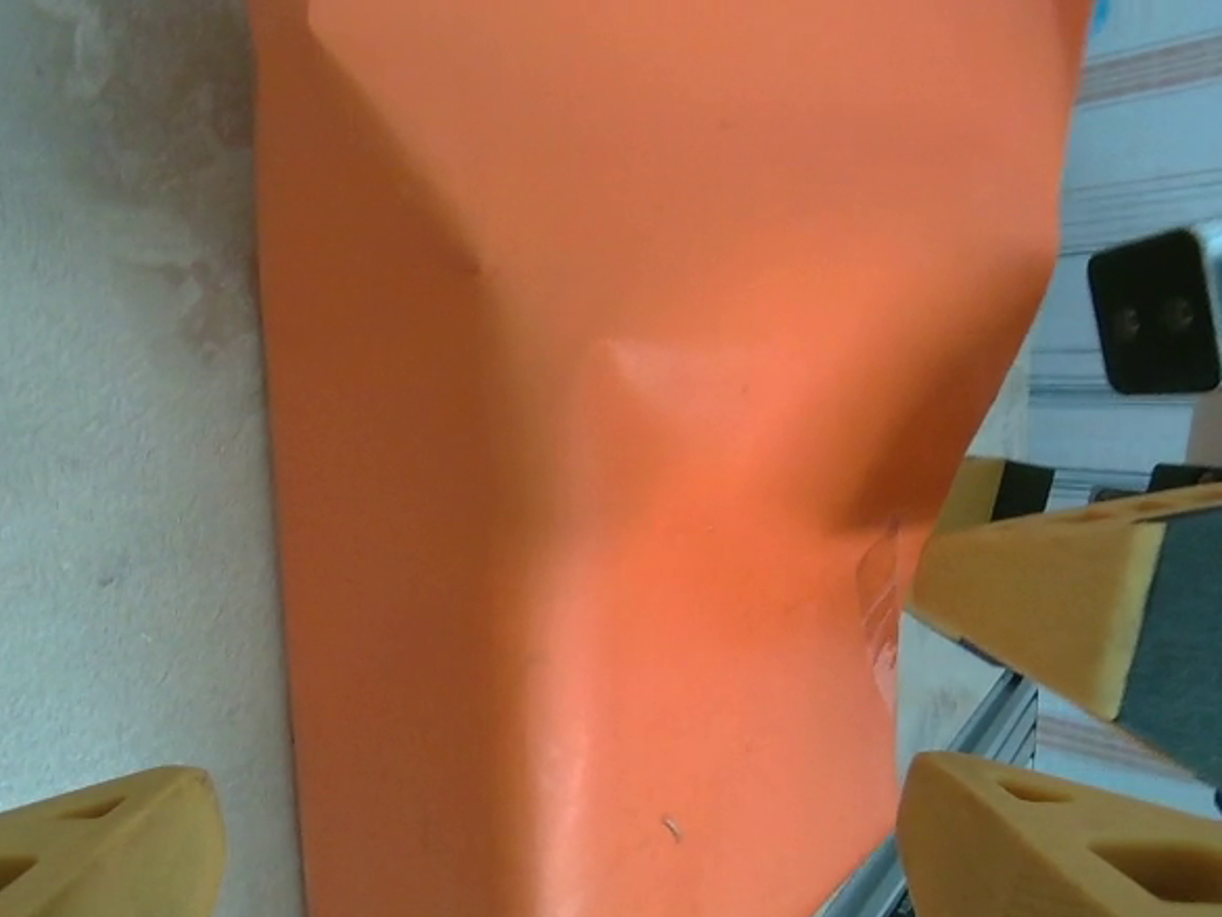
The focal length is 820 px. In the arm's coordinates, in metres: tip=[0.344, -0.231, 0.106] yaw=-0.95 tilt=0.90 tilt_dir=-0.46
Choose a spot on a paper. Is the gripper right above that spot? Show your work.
Paper: at (638, 502)
Spot straight below the gripper: (198, 651)
Error right in the image ~ 0.034 m
Error up in the image ~ 0.031 m
Image right, in the arm's axes = (cos(yaw), sin(yaw)) = (cos(-0.95), sin(-0.95)) = (0.582, -0.813)
Image up, in the arm's axes = (-sin(yaw), cos(yaw)) = (0.813, 0.582)
Move = error right * image right + error up * image up = 0.034 * (0.582, -0.813) + 0.031 * (0.813, 0.582) = (0.045, -0.010) m
Target = tip + move = (0.344, -0.231) + (0.045, -0.010) = (0.389, -0.241) m
Distance to move = sqrt(0.045**2 + (-0.010)**2) = 0.046 m
Lined up (within 0.02 m)? 0.046 >= 0.02, so no
